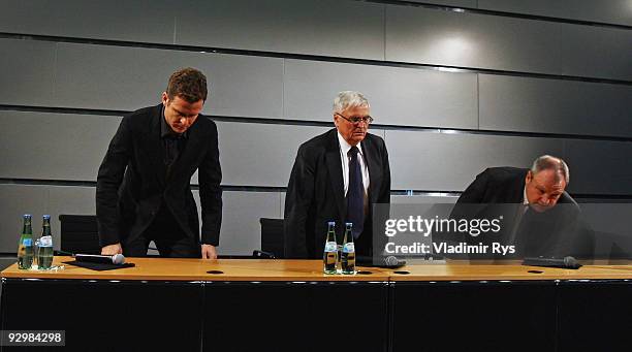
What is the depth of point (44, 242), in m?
2.219
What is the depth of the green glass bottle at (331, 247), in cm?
243.2
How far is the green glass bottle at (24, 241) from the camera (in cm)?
220.3
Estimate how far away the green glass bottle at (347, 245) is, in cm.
242.6
